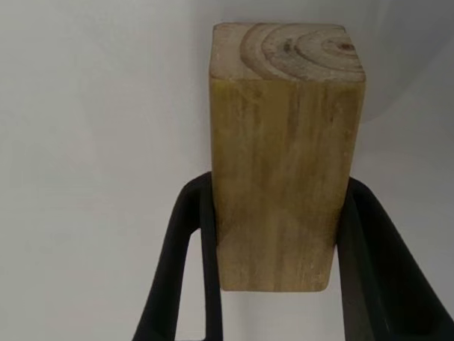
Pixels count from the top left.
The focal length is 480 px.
the arched building block physical width: 2.8 cm
the arched building block longest dimension: 6.3 cm
